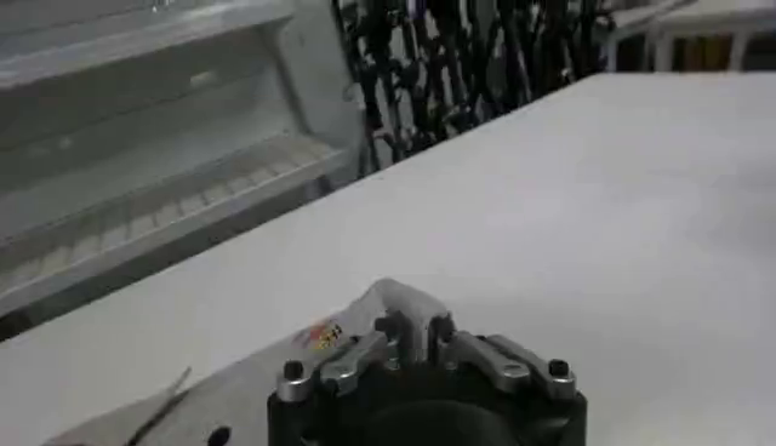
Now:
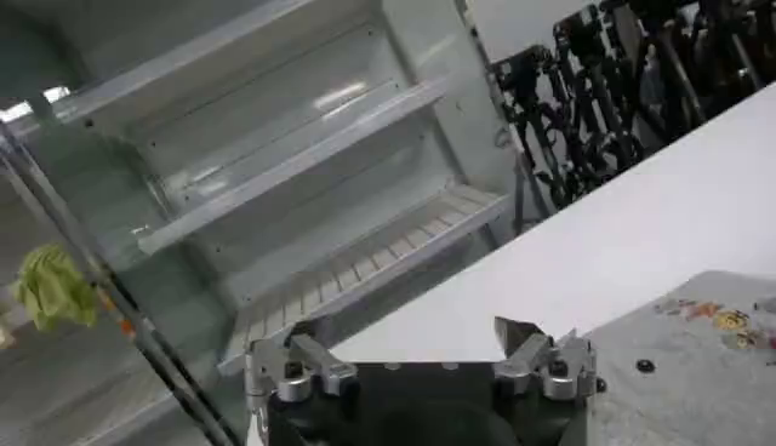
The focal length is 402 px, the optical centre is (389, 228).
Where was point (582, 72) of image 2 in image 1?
[437, 38]
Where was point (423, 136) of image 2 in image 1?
[264, 68]
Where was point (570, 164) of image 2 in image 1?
[413, 129]
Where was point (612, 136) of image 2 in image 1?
[457, 109]
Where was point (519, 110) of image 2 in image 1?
[370, 62]
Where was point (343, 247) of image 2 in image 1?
[147, 186]
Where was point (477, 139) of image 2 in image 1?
[324, 86]
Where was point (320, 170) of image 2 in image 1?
[120, 83]
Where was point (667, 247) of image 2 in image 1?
[476, 216]
